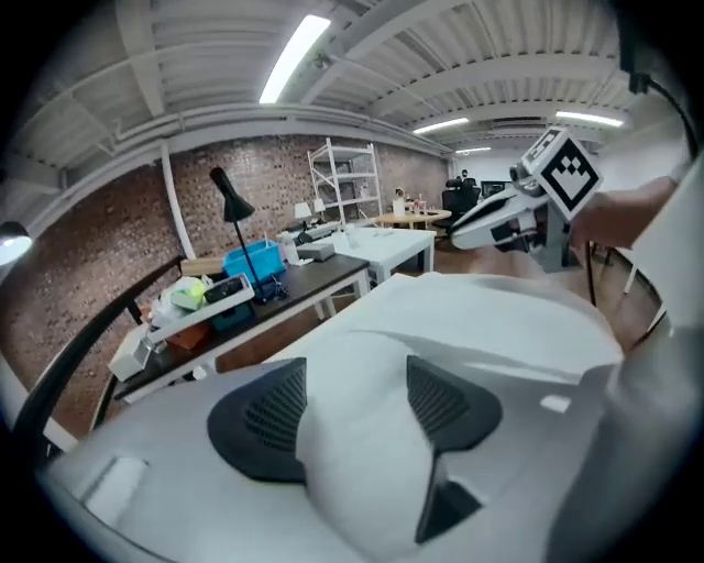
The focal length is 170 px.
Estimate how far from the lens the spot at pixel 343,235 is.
103.0 centimeters
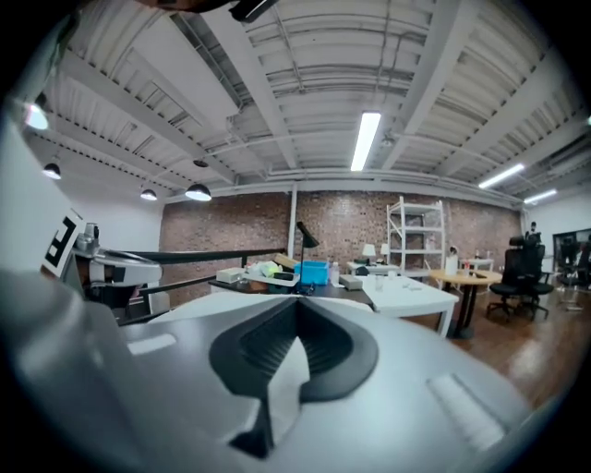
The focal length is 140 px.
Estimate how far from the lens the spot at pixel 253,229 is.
342.7 centimeters
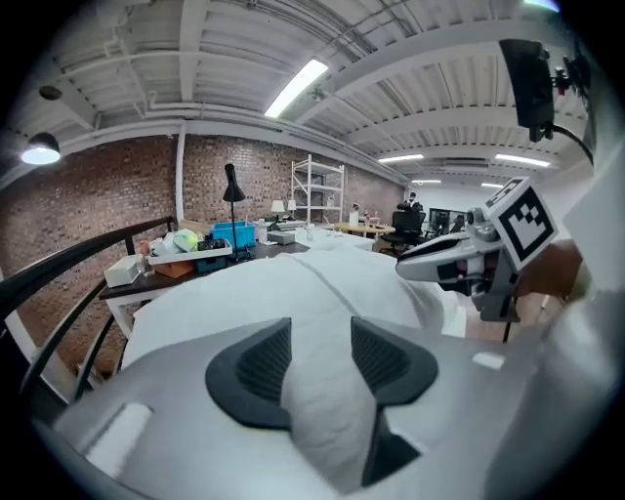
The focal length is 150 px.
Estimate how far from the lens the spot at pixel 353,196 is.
430.0 centimeters
